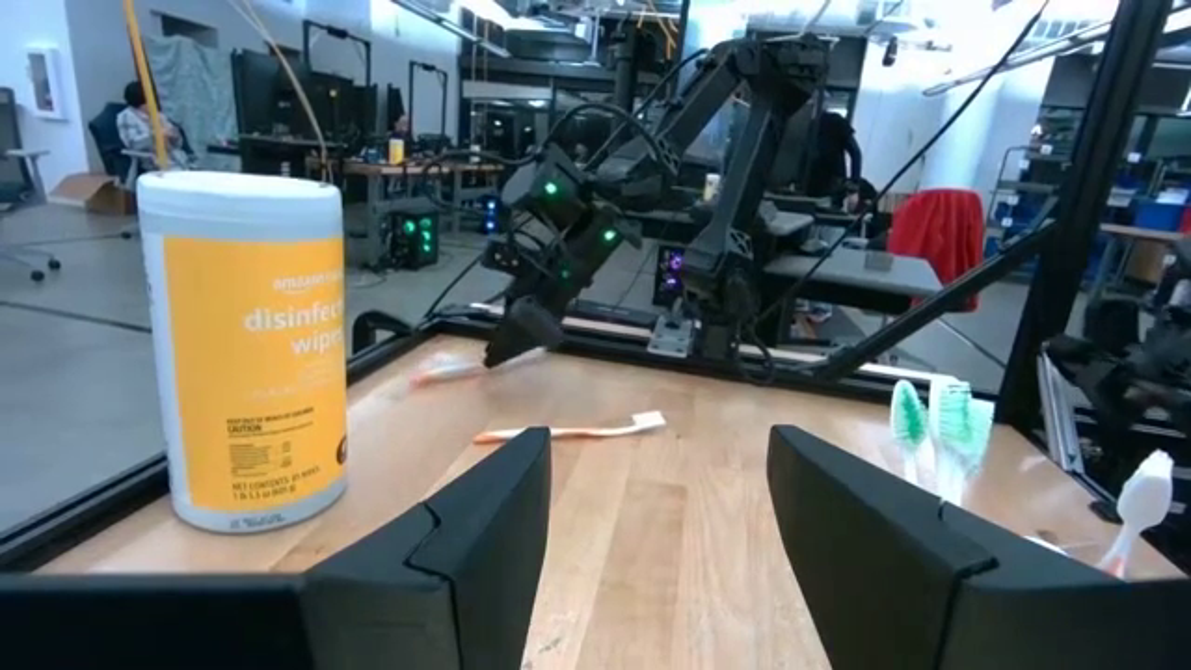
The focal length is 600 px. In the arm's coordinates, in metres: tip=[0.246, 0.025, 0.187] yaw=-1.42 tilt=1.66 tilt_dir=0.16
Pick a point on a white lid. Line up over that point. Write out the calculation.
White lid: pixel (280, 205)
Where the gripper would land: below the picture
Offset right in the picture ≈ -0.190 m
Offset up in the picture ≈ 0.236 m
Picture right, in the arm's axes = (cos(yaw), sin(yaw)) = (cos(-1.42), sin(-1.42)) = (0.150, -0.989)
Picture up, in the arm's axes = (-sin(yaw), cos(yaw)) = (0.989, 0.150)
Move = offset right × picture right + offset up × picture up = -0.190 × (0.150, -0.989) + 0.236 × (0.989, 0.150) = (0.205, 0.223) m
Target = tip + move = (0.246, 0.025) + (0.205, 0.223) = (0.451, 0.248) m
Length of the move = √(0.205² + 0.223²) = 0.303 m
Lined up to begin with (within 0.02 m)? 0.303 ≥ 0.02, so no
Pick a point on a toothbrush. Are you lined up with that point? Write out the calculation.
Toothbrush: pixel (903, 402)
Where the gripper would land: below the picture
Offset right in the picture ≈ 0.136 m
Offset up in the picture ≈ 0.165 m
Picture right, in the arm's axes = (cos(yaw), sin(yaw)) = (cos(-1.42), sin(-1.42)) = (0.150, -0.989)
Picture up, in the arm's axes = (-sin(yaw), cos(yaw)) = (0.989, 0.150)
Move = offset right × picture right + offset up × picture up = 0.136 × (0.150, -0.989) + 0.165 × (0.989, 0.150) = (0.184, -0.110) m
Target = tip + move = (0.246, 0.025) + (0.184, -0.110) = (0.430, -0.085) m
Length of the move = √(0.184² + (-0.110)²) = 0.214 m
Lined up (within 0.02 m)? 0.214 ≥ 0.02, so no
